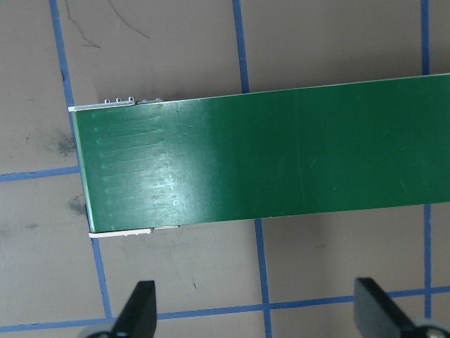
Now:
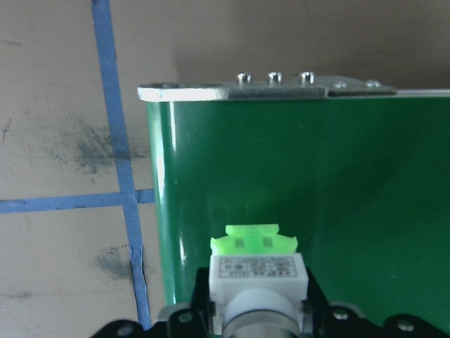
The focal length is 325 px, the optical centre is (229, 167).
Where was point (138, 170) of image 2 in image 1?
hidden
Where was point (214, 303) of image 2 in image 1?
moved
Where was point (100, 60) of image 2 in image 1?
[66, 104]
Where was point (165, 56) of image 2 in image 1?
[94, 100]
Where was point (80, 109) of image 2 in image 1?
[59, 126]
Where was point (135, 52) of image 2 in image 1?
[81, 99]
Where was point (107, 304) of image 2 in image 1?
[75, 231]
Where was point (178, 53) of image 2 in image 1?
[100, 98]
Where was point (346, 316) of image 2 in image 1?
on the gripper
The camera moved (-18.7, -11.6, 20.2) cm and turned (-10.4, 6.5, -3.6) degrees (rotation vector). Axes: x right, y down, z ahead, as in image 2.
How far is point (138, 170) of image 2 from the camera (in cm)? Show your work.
Match in image 1: hidden, so can't triangulate
Depth ≈ 22.1 cm
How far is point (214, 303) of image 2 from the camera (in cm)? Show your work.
Match in image 1: it moved, so can't triangulate
Depth ≈ 12.2 cm
